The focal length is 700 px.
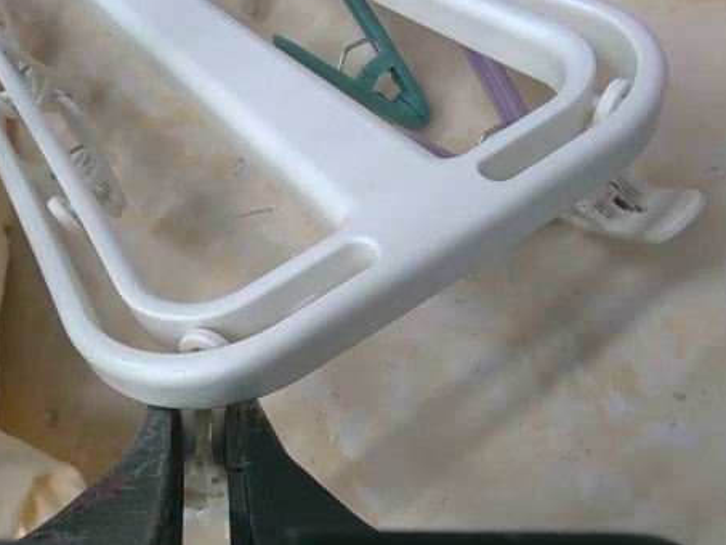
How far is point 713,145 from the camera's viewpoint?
222mm

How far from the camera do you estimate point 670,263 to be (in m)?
0.216

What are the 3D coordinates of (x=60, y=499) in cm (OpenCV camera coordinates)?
(-10.5, 7.9, 22.4)

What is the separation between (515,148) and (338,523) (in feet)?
0.278

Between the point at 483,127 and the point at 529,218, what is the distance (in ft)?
0.378

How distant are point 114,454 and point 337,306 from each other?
0.553ft

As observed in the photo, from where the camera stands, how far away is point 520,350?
0.221 metres

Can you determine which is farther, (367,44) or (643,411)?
(367,44)

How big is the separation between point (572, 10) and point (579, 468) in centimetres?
12.2

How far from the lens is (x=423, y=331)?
0.232 meters

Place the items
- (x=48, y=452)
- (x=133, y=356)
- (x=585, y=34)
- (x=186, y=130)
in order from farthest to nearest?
(x=186, y=130) > (x=48, y=452) > (x=585, y=34) > (x=133, y=356)

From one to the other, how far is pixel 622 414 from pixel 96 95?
252 millimetres

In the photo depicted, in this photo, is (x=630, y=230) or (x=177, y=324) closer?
(x=177, y=324)

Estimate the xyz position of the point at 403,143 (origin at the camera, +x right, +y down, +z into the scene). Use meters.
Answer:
(0.007, -0.026, 0.145)

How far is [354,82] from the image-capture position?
0.265 m

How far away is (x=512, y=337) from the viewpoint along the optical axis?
8.80 inches

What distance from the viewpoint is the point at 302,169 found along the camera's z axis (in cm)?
14.6

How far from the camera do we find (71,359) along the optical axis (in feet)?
0.876

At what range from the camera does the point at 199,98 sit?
17.5 cm

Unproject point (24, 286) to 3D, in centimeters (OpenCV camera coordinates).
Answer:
(-14.6, 0.5, 28.0)

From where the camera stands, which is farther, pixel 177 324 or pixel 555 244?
pixel 555 244

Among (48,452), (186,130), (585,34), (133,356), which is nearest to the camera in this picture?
(133,356)

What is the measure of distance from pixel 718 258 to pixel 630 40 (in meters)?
0.089
